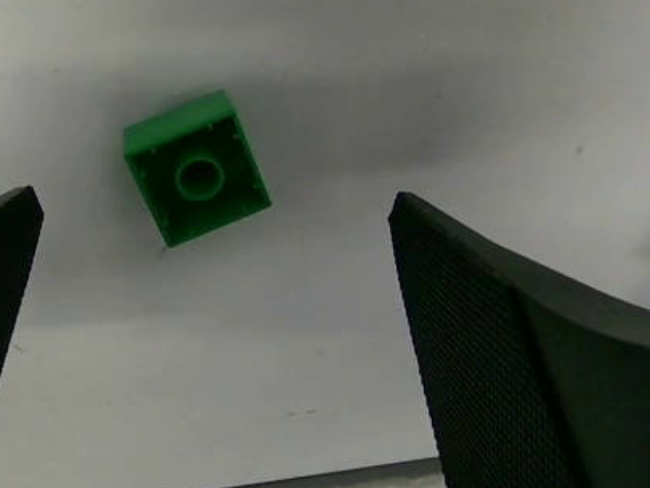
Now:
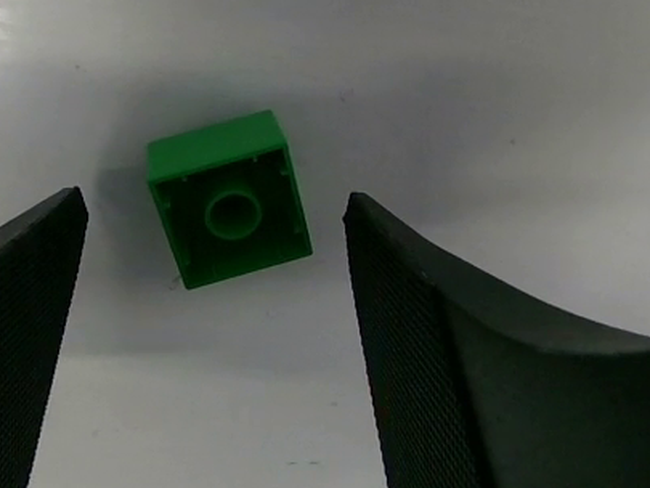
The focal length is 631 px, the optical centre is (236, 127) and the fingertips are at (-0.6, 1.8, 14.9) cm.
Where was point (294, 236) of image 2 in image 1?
[254, 191]
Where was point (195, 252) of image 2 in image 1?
[171, 214]
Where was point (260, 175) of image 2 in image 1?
[218, 142]
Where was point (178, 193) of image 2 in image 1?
[152, 164]
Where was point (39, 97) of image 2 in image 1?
[25, 99]
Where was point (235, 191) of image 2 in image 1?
[198, 158]
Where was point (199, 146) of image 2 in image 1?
[164, 123]
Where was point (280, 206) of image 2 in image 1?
[238, 166]
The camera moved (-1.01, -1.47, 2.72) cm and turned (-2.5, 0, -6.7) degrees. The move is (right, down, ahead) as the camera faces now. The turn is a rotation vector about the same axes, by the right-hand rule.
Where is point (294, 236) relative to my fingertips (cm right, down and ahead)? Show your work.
In image 1: (254, 191)
Lens distortion: small
With the camera's turn undone = (254, 191) rotated by (2.5, 0, 6.7) degrees = (248, 165)
Shift in y = 165 − 236 = -71 px
Pixels from centre = 165 − 127 = 38 px
Depth = (focal length × move down − pixels from centre × move ahead) ÷ shift = (631 × (-1.47) − 38 × 2.72) ÷ (-71) = (-927.57 − 103.36) ÷ (-71) = -1030.93 ÷ (-71) = 14.5 cm
Right of the camera = (x − centre x) × depth ÷ focal length = (294 − 236) × 14.5 ÷ 631 = 1.3 cm
Down from the camera = (y − centre y) × depth ÷ focal length = (236 − 127) × 14.5 ÷ 631 = 2.5 cm
From the fingertips = (right, down, depth) − fingertips = (1.3, 2.5, 14.5) − (-0.6, 1.8, 14.9) = (1.9, 0.7, -0.4) cm
Between the fingers? yes
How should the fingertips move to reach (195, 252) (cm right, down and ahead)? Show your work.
In image 1: (171, 214)
Lens distortion: small
With the camera's turn undone = (171, 214) rotated by (2.5, 0, 6.7) degrees = (163, 178)
Shift in y = 178 − 252 = -74 px
Pixels from centre = 178 − 127 = 51 px
Depth = (focal length × move down − pixels from centre × move ahead) ÷ shift = (631 × (-1.47) − 51 × 2.72) ÷ (-74) = (-927.57 − 138.72) ÷ (-74) = -1066.29 ÷ (-74) = 14.4 cm
Right of the camera = (x − centre x) × depth ÷ focal length = (195 − 236) × 14.4 ÷ 631 = -0.9 cm
Down from the camera = (y − centre y) × depth ÷ focal length = (252 − 127) × 14.4 ÷ 631 = 2.9 cm
From the fingertips = (right, down, depth) − fingertips = (-0.9, 2.9, 14.4) − (-0.6, 1.8, 14.9) = (-0.3, 1.1, -0.5) cm
Between the fingers? yes
